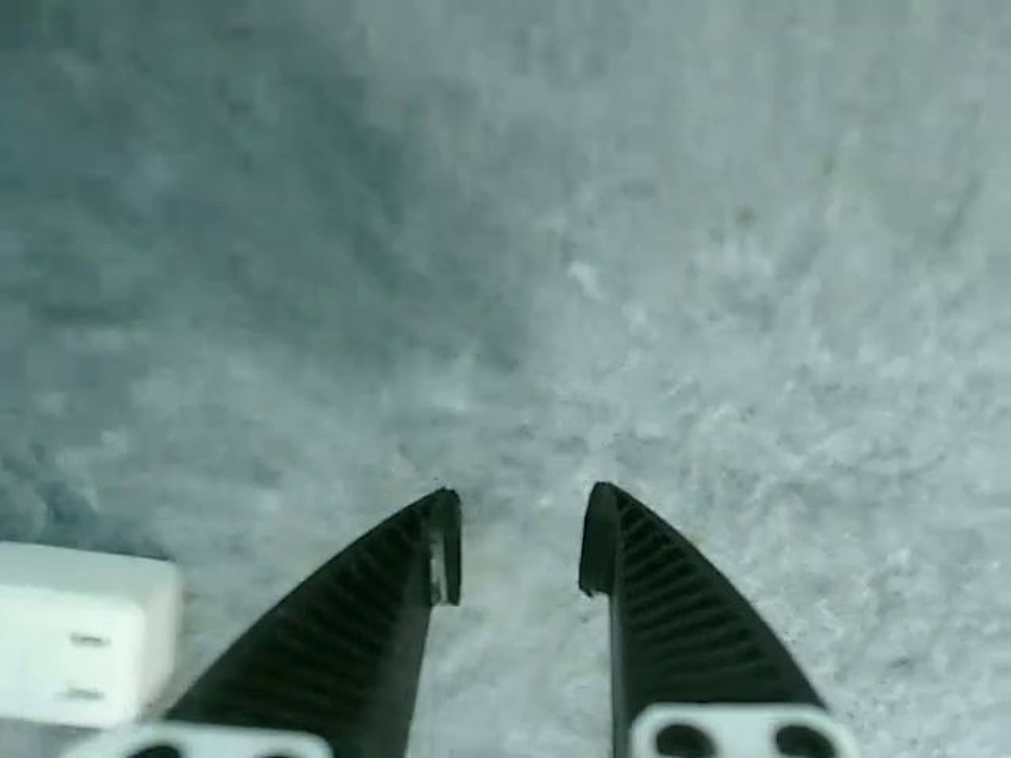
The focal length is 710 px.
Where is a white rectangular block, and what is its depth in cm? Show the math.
Position in the image: (89, 619)
Opposite edges: (76, 725), (93, 553)
Apparent span = √((93 - 76)² + (725 - 553)²) = 173 px
Physical span ≈ 3.3 cm
Distance = focal length × physical span / apparent span = 710 × 3.3 / 173 = 13.5 cm
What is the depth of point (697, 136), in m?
0.135
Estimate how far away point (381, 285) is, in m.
0.139
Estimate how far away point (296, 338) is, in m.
0.142
